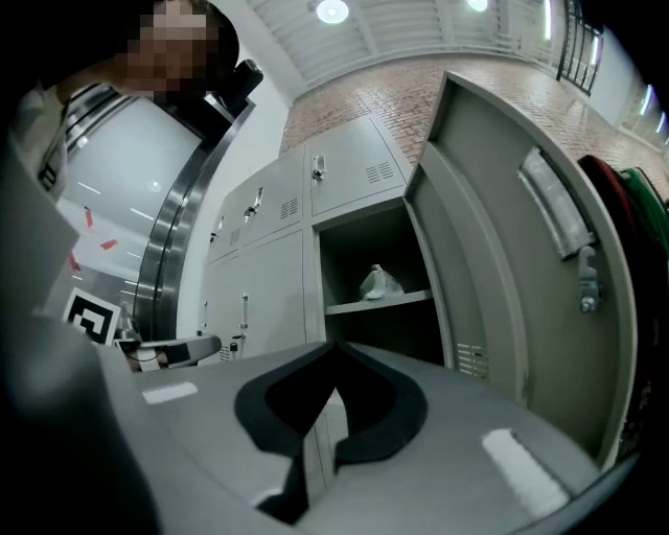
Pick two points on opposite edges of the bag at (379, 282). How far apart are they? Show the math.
Actual size ~ 7.8 cm
Endpoints: (376, 265), (383, 298)
Size in pixels = sqrt((383 - 376)**2 + (298 - 265)**2) = 34 px
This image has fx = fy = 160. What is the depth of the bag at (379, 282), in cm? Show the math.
Distance = focal length * actual size / size in pixels = 160 * 7.8 / 34 = 36.7 cm
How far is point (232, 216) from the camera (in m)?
0.643
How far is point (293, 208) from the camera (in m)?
0.465
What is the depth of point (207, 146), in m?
0.849
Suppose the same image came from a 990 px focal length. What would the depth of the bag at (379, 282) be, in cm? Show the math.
Distance = focal length * actual size / size in pixels = 990 * 7.8 / 34 = 227.1 cm
